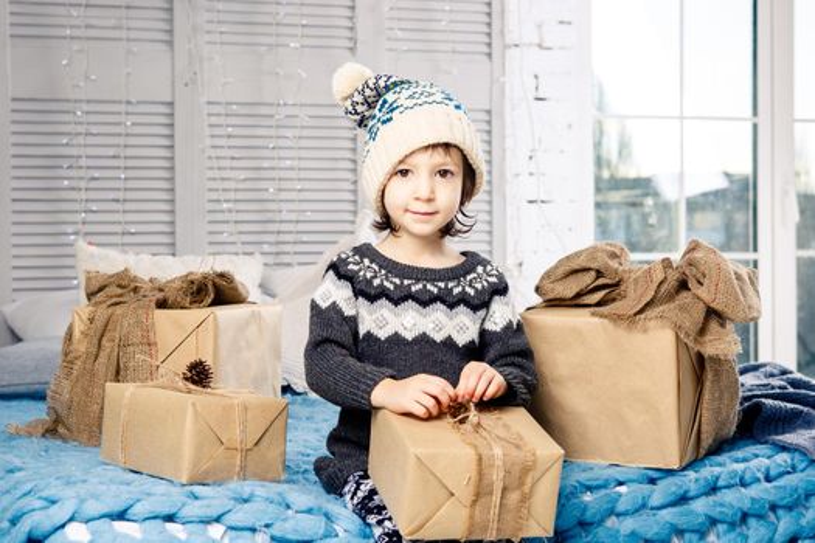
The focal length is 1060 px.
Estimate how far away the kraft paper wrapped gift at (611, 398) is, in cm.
151.2
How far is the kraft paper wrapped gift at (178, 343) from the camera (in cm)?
181.8
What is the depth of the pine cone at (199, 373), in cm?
157.3
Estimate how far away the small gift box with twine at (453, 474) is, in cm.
117.6
